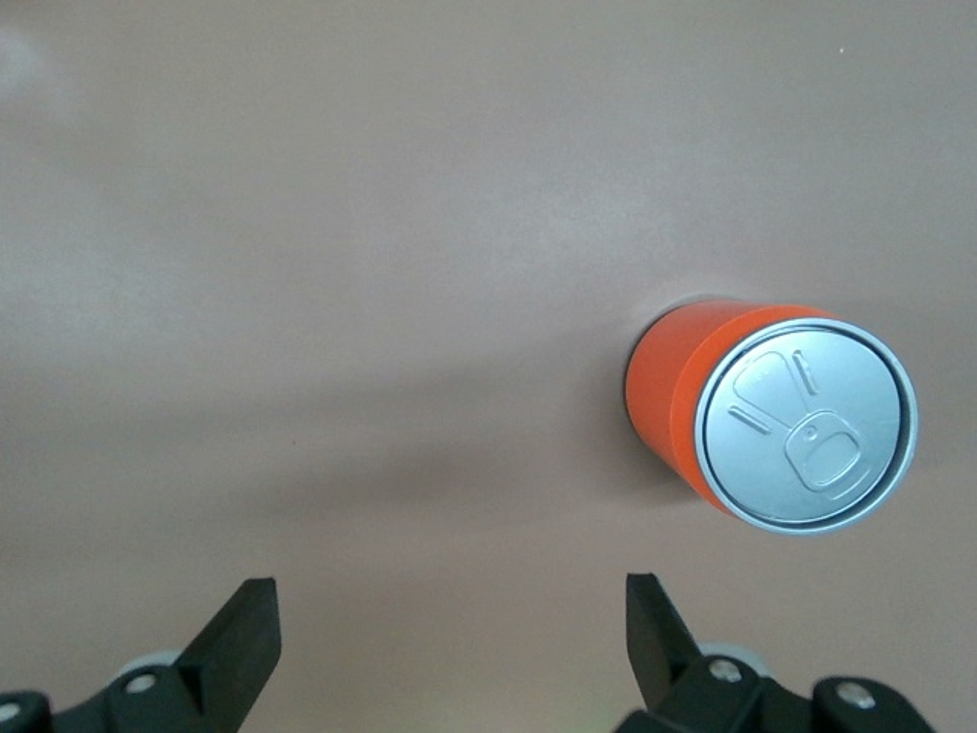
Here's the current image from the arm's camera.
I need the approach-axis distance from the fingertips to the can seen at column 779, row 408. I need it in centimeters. Still 27.1 centimetres.
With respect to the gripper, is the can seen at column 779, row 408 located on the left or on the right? I'd say right.
